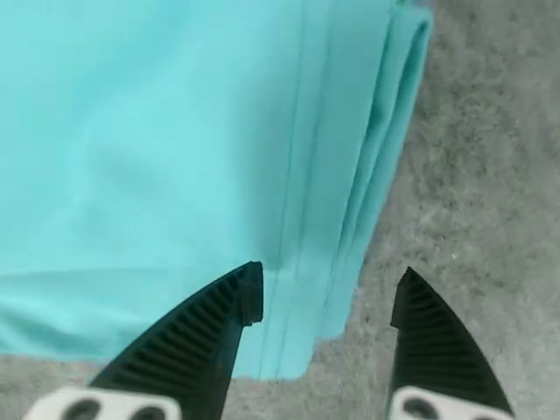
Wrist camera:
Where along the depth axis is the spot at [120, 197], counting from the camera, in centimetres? Around 14.9 cm.
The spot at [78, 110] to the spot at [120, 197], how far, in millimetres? The distance is about 33 mm.
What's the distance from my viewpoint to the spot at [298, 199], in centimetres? Looks like 14.5 cm.
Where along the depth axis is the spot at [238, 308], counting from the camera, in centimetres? I'd say 11.2 cm.
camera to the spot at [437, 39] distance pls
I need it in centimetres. Estimated at 12.3 cm.
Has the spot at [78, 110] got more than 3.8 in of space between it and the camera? yep
